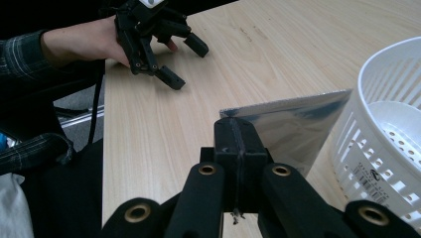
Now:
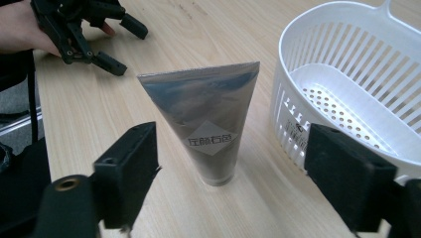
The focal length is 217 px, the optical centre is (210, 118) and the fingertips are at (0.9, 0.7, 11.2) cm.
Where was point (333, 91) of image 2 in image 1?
[411, 135]
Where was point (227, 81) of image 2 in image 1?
[314, 111]
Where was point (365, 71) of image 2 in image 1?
out of view
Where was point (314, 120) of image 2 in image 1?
[400, 170]
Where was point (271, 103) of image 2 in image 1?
[334, 139]
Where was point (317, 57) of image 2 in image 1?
[394, 94]
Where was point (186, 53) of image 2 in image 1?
[243, 74]
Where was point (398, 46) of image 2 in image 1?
out of view
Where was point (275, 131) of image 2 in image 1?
[336, 170]
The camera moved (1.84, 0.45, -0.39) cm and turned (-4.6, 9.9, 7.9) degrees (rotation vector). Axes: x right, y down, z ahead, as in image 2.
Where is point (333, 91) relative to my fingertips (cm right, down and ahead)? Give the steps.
Match in image 1: (411, 135)
Lens distortion: small
Corrected for the turn = (411, 135) rotated by (4.6, -9.9, -7.9) degrees = (350, 95)
Disparity in x = 350 - 333 = 17 px
Pixels from centre = 350 - 210 = 140 px
Depth = (focal length × move right - pixels from centre × move ahead) / disparity = (217 × 1.84 - 140 × (-0.39)) / 17 = (399.28 - (-54.6)) / 17 = 453.88 / 17 = 26.7 cm
Right of the camera ≈ 15.3 cm
Down from the camera ≈ -3.4 cm
Offset = (right, down, depth) - fingertips = (15.3, -3.4, 26.7) - (0.9, 0.7, 11.2) = (14.4, -4.1, 15.5) cm
Between the fingers? no
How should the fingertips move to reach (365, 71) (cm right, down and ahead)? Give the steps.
Match in image 1: out of view, so can't triangulate
Depth ≈ 21.6 cm
Right of the camera ≈ 15.7 cm
Down from the camera ≈ -4.8 cm
Offset = (right, down, depth) - fingertips = (15.7, -4.8, 21.6) - (0.9, 0.7, 11.2) = (14.8, -5.5, 10.4) cm
Between the fingers? no
